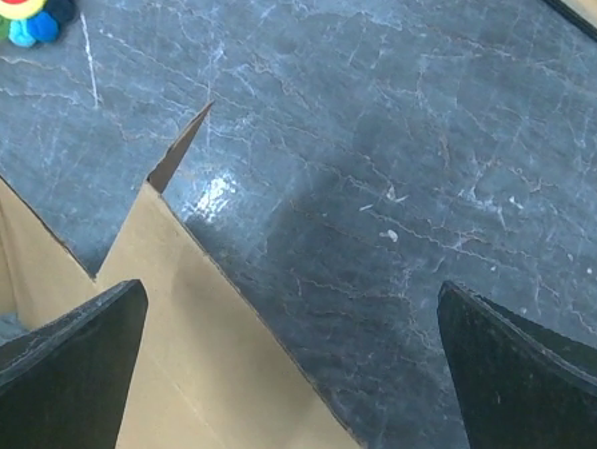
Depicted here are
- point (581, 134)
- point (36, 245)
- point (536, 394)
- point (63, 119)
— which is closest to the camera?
point (536, 394)

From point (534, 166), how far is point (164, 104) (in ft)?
0.769

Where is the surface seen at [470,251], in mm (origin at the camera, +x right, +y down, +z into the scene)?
(104, 16, 314)

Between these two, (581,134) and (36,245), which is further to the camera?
(581,134)

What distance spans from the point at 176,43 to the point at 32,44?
0.334ft

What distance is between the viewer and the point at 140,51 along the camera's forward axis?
34.3cm

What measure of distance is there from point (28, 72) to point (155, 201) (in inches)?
10.06

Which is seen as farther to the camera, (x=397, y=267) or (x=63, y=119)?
(x=63, y=119)

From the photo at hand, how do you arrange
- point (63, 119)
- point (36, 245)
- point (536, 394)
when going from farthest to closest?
point (63, 119), point (36, 245), point (536, 394)

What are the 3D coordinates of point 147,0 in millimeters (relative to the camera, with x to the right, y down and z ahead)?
(-100, -149, 345)

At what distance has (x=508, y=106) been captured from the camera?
0.316m

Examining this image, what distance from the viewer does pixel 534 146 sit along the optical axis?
0.313m

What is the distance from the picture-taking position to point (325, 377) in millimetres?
319

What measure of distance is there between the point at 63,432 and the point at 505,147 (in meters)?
0.288

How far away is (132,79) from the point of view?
0.343 metres

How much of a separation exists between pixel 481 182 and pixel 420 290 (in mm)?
75

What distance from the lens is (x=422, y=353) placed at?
314 millimetres

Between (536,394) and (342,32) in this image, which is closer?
(536,394)

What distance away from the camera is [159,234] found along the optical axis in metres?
0.165

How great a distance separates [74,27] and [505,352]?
0.351m

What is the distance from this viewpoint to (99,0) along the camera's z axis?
0.348m

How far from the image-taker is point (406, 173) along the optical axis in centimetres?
32.1

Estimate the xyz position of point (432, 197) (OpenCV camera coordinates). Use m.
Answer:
(0.081, -0.017, 0.318)
